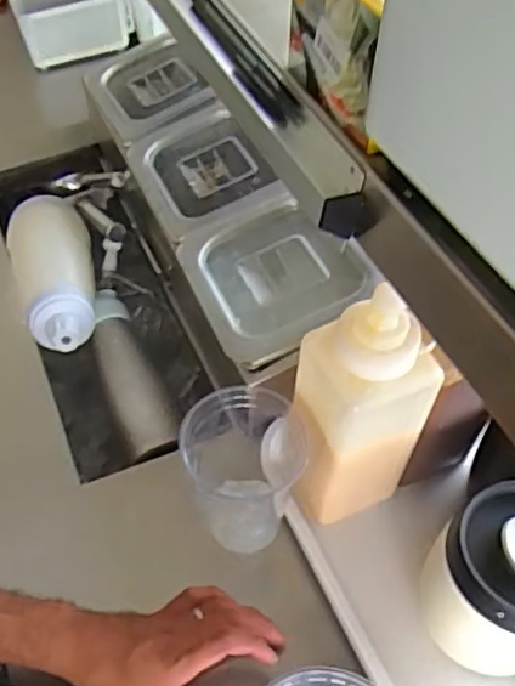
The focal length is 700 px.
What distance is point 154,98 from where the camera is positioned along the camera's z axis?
819mm

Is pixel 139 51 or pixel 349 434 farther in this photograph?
pixel 139 51

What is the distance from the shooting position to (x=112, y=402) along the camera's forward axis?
27.98 inches

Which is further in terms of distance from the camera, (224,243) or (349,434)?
(224,243)

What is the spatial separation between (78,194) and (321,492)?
49.4 cm

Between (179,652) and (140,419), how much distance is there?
0.862 ft

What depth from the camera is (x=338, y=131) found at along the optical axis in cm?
38.2

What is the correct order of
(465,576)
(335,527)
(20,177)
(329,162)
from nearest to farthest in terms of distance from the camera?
(329,162)
(465,576)
(335,527)
(20,177)

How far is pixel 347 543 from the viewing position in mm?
600

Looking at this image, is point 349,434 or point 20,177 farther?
point 20,177

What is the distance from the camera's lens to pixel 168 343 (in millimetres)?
798

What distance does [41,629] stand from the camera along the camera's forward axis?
0.48m

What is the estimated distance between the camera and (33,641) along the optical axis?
47.4 cm

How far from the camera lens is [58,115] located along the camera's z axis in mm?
1035

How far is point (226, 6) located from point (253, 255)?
0.825ft

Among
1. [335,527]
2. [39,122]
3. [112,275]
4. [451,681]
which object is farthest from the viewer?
[39,122]

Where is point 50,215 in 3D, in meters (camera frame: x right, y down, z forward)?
(-0.242, -0.148, 0.797)

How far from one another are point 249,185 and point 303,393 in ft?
0.92

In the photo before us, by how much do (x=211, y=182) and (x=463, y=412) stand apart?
0.37 meters

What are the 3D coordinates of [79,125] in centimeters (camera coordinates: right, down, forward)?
(-26.5, -32.1, 102.0)

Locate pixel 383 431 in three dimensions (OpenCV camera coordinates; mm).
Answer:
(88, 64, 506)

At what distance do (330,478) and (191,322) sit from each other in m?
0.31

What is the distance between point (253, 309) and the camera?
2.098ft
